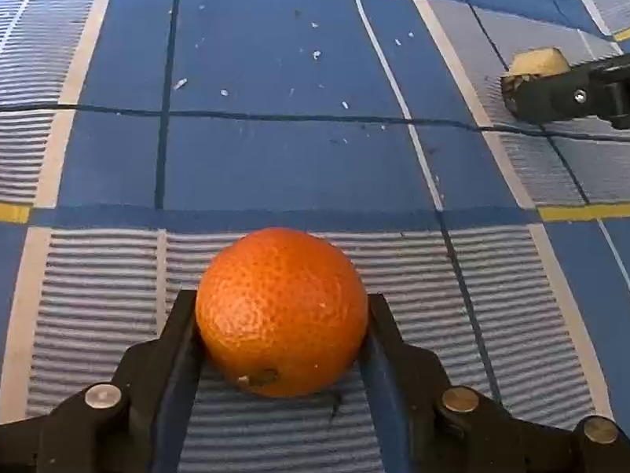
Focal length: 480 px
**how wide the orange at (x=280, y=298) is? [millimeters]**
38 mm.

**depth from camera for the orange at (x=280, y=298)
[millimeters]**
97 mm.

